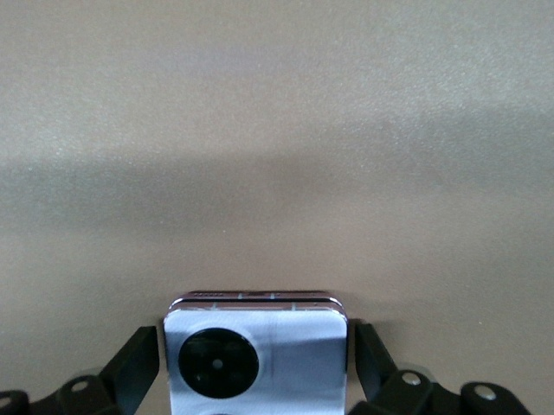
The phone located at 257,354 lies roughly 0.031 m from the fingertips.
